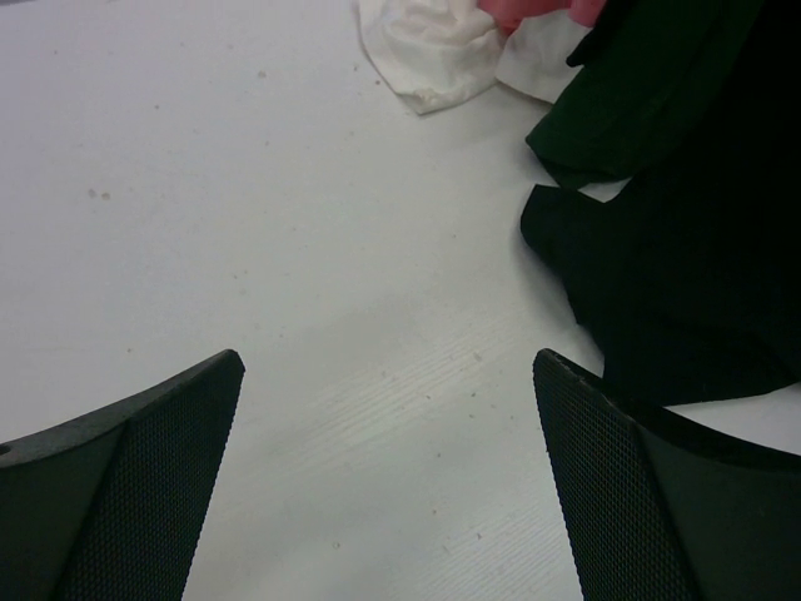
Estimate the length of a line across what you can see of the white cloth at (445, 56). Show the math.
Real span ≈ 13.2 cm
Endpoints: (369, 56), (498, 56)
Span in pixels = 498 - 369 = 129 px
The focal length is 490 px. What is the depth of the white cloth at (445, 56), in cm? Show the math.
Distance = focal length * real span / span in pixels = 490 * 13.2 / 129 = 50.1 cm
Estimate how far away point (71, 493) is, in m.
0.080
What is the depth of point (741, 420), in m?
0.375
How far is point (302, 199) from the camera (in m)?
0.404
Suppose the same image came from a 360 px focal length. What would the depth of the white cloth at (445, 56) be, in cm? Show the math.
Distance = focal length * real span / span in pixels = 360 * 13.2 / 129 = 36.8 cm
